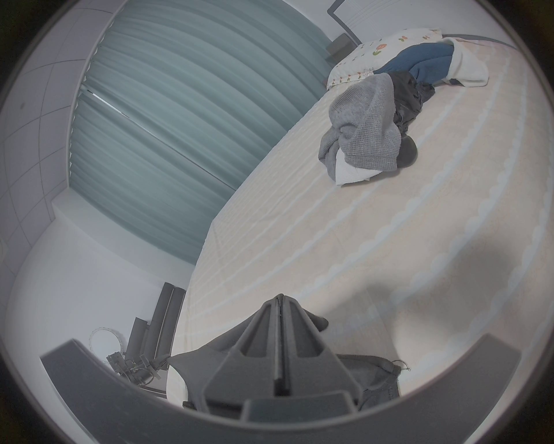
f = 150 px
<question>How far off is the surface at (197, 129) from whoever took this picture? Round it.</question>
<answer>Approximately 119 cm.</answer>
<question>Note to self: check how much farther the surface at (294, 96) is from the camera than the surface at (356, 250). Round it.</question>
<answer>Approximately 88 cm.</answer>
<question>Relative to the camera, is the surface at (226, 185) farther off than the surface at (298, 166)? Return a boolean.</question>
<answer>True</answer>
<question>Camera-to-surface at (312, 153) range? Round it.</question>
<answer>Approximately 48 cm.</answer>
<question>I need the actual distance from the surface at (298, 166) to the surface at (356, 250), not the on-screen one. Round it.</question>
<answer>Approximately 39 cm.</answer>
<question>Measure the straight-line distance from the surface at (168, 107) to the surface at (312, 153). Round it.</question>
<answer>Approximately 153 cm.</answer>
